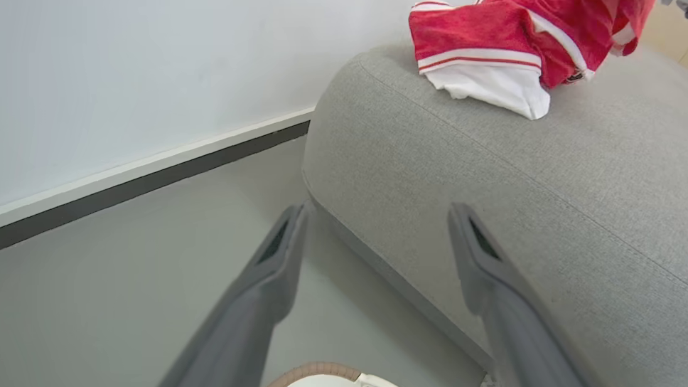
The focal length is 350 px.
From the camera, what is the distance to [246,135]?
2.365 feet

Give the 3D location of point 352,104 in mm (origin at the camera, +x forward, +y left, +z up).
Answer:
(449, -11, 116)

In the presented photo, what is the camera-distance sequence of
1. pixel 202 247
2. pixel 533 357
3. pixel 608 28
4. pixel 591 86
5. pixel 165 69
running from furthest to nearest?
pixel 202 247, pixel 165 69, pixel 591 86, pixel 608 28, pixel 533 357

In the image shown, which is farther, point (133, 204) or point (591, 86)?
point (133, 204)

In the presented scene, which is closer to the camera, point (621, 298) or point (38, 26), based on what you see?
point (621, 298)

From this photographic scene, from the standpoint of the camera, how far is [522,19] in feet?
1.18

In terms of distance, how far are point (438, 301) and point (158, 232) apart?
45.6 cm

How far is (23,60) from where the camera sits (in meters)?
0.41

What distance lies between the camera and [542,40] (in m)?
0.36

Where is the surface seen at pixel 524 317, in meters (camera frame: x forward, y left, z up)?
(0.065, -0.035, -0.024)

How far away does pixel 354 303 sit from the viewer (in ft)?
1.87

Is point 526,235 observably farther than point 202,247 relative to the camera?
No

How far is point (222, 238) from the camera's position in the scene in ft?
1.99

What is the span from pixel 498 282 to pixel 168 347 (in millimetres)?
506

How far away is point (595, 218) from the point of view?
1.054 feet

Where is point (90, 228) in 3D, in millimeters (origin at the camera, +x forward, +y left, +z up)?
(565, 398, -54)

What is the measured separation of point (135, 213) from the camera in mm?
602

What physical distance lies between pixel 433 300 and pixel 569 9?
0.38m

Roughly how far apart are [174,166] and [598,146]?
0.65 metres

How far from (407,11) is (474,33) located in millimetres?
545

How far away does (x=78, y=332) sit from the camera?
1.498 ft

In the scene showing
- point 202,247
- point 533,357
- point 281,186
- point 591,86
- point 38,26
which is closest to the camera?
point 533,357

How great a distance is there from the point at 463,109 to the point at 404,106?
0.07m
